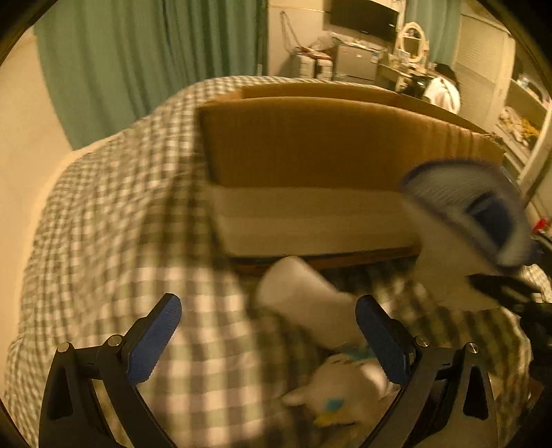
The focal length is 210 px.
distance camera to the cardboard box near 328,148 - 7.6 cm
